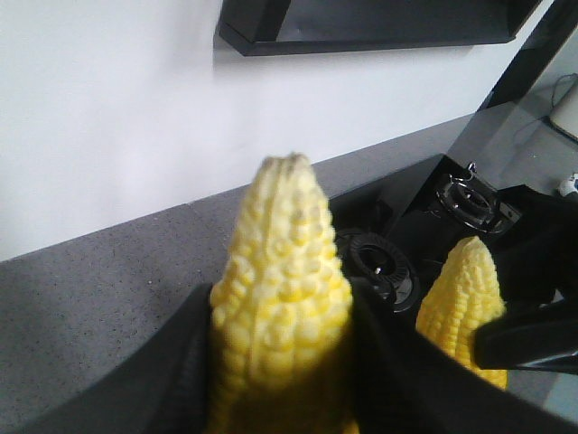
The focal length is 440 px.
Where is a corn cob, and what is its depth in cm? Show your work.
Pixel: (282, 271)
Endpoints: (210, 293), (351, 293)
Size in the image = 351 − 210 = 141 px
Real size ≈ 3.4 cm
Distance = focal length × real size ÷ size in the image = 440 × 3.4 ÷ 141 = 10.6 cm
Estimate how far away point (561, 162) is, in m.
1.407
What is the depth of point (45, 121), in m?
0.459
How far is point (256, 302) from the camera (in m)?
0.098
